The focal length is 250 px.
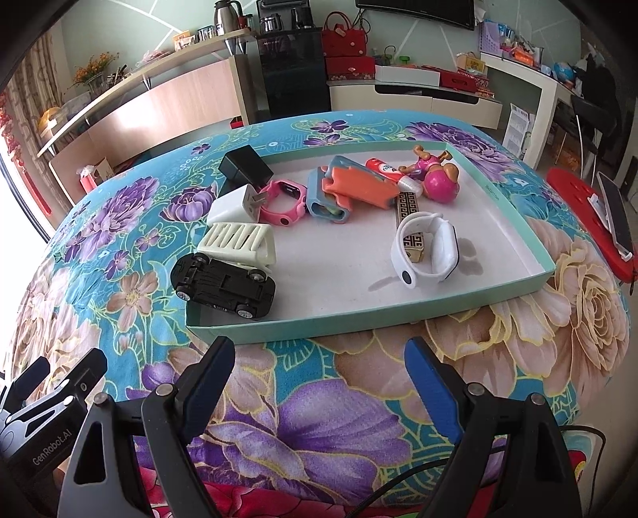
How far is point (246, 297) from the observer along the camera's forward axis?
0.155 meters

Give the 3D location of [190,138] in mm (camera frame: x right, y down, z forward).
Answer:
(-922, -976, 1391)

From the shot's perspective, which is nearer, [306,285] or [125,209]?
[306,285]

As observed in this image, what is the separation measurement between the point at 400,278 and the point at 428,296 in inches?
1.05

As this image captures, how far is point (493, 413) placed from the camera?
54mm

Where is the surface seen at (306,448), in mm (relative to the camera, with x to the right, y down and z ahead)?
(-6, 102, 116)

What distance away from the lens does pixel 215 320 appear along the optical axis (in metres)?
0.170

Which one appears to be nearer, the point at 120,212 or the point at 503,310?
the point at 503,310

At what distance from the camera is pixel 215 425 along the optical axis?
0.416 ft

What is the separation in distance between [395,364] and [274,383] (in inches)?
3.09

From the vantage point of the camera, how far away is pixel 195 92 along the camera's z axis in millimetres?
1006

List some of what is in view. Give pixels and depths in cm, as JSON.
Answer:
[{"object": "shallow teal tray", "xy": [478, 297], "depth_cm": 14.1}, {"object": "white wristband", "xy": [428, 248], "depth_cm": 19.3}, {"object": "white charger", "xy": [232, 205], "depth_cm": 20.0}, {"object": "orange-and-blue toy", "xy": [346, 190], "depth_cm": 20.6}, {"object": "black adapter", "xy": [245, 166], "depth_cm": 24.4}, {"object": "black toy car", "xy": [223, 281], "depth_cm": 15.6}]

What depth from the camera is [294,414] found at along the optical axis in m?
0.129

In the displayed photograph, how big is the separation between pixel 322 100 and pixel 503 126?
1489 millimetres

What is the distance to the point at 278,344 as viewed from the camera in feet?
0.533

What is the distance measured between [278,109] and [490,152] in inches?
45.59

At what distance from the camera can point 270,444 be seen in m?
0.118

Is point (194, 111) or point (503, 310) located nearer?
point (503, 310)
